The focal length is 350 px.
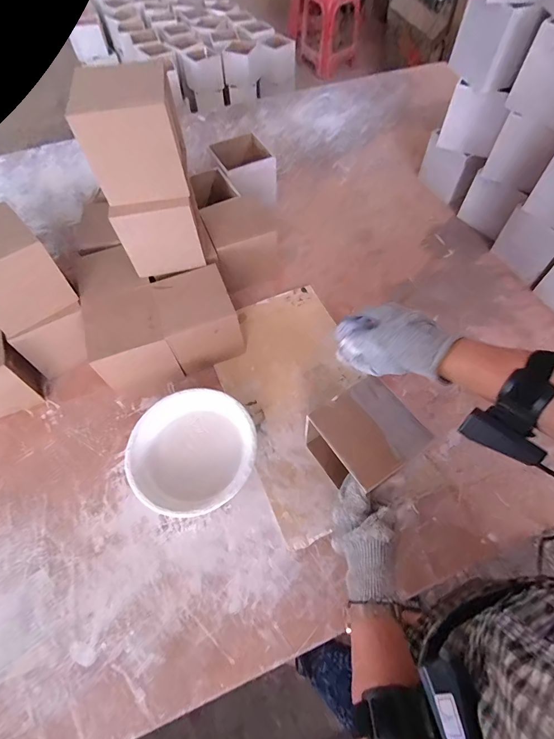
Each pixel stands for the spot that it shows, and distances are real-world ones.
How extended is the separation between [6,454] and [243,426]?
1.208 ft

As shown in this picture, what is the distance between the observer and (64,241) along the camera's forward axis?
2.513 ft

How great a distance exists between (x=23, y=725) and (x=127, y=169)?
2.098 ft

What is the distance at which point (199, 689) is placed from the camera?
0.39 m

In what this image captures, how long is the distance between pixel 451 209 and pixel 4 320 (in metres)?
0.88

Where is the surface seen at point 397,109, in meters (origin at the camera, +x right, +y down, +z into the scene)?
(0.350, -0.758, 1.021)

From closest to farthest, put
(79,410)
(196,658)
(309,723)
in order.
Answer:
(196,658), (79,410), (309,723)

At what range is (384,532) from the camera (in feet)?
1.21

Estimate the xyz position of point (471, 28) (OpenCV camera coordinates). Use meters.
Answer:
(0.326, -0.571, 0.586)

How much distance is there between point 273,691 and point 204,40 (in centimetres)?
232.9

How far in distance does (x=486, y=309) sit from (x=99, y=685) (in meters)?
0.82

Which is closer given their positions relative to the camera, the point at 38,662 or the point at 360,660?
the point at 360,660

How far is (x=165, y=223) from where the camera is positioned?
492mm

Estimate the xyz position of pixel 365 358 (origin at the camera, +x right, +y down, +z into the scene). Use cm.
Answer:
(10.9, -1.3, 43.2)

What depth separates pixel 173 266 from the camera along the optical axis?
1.826ft

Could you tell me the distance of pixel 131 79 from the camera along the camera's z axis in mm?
411

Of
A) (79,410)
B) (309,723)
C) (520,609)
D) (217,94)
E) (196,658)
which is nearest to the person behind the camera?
(520,609)

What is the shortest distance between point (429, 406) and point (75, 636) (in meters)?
0.56

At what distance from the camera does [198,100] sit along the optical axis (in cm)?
149.6

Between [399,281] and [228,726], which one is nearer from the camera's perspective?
[399,281]

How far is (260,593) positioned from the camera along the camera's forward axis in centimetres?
43.2

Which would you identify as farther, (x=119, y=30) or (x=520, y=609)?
(x=119, y=30)

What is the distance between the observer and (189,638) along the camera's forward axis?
1.350 ft
